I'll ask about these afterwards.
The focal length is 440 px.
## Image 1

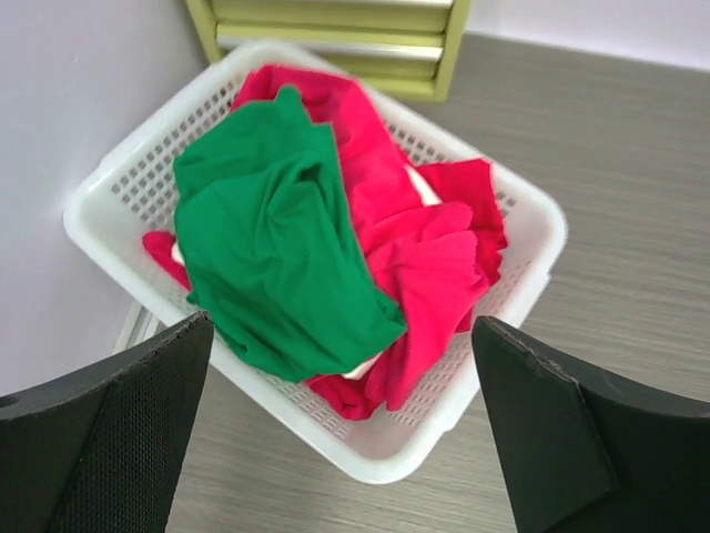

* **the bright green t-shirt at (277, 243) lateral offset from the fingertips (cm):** left: 5.2
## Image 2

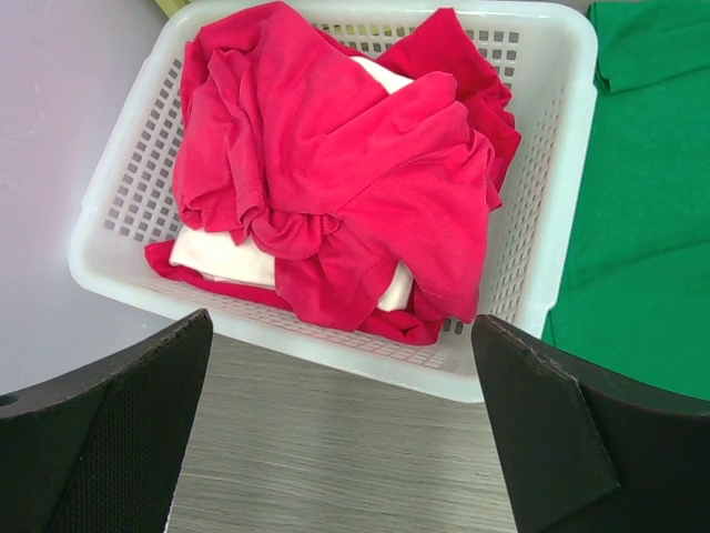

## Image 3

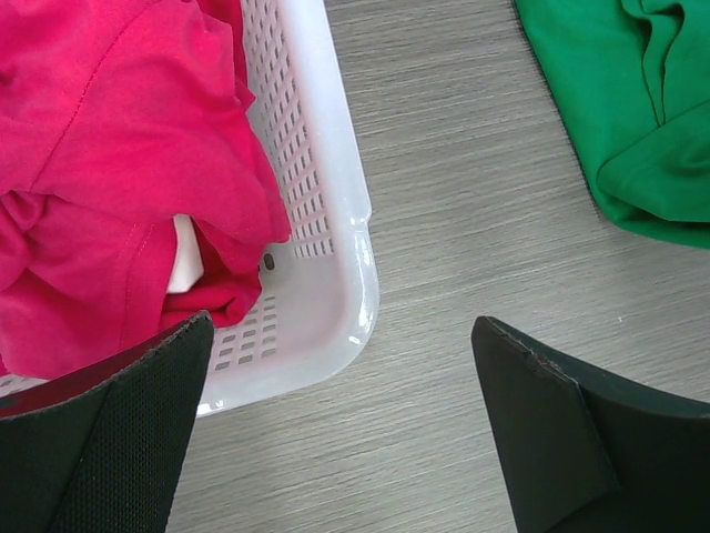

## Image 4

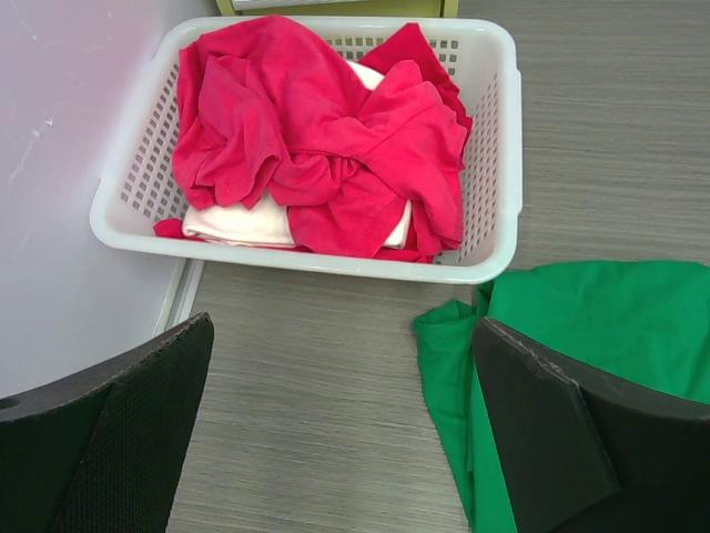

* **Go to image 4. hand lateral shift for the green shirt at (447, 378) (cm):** right: 8.2
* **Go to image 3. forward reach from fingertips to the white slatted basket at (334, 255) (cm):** 4.2
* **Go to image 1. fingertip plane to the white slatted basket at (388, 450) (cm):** 1.2
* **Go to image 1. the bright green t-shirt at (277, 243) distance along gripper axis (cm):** 13.3
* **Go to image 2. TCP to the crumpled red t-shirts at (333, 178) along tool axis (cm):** 14.7
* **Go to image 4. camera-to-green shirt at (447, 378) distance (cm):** 37.1
